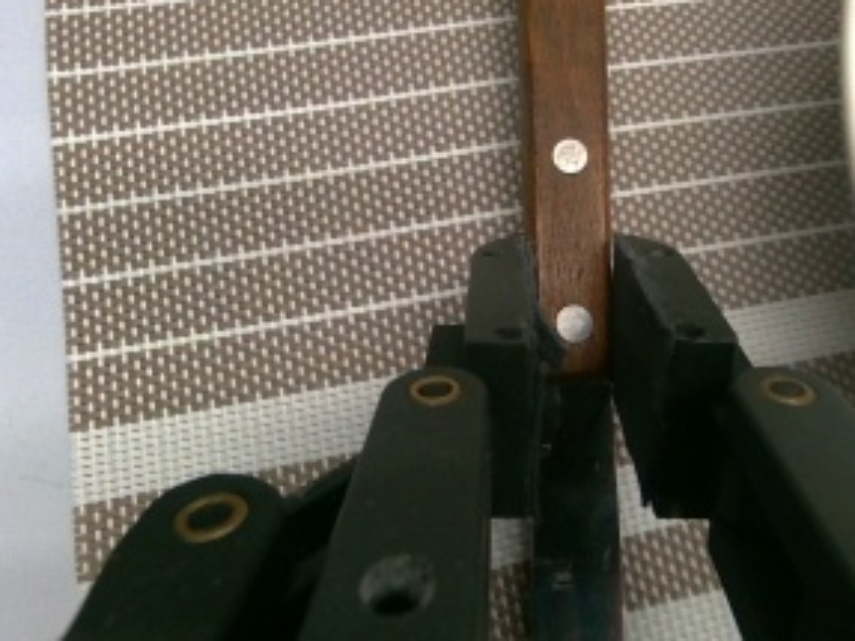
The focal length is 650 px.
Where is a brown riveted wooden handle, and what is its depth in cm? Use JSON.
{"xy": [561, 201], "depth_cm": 9.8}
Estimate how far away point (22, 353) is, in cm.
10.7
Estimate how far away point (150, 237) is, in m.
0.11
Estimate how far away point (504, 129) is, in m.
0.12
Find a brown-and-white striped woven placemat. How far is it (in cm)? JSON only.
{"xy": [284, 96], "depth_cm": 12.0}
